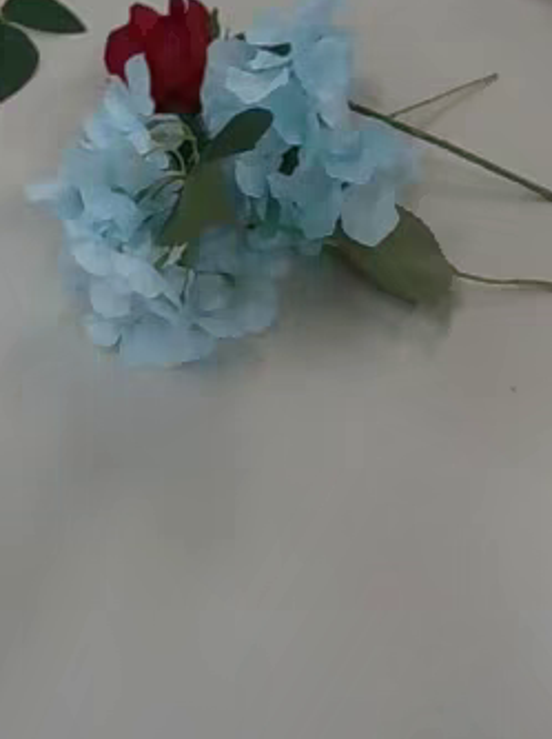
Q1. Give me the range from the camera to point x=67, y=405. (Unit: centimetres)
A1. 44.8

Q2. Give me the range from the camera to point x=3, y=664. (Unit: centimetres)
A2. 37.5

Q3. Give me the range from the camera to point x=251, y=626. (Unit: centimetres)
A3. 39.7

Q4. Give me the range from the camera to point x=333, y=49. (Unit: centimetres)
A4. 44.8

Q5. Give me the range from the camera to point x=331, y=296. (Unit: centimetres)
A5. 51.3

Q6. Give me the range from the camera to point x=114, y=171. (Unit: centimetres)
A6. 43.2

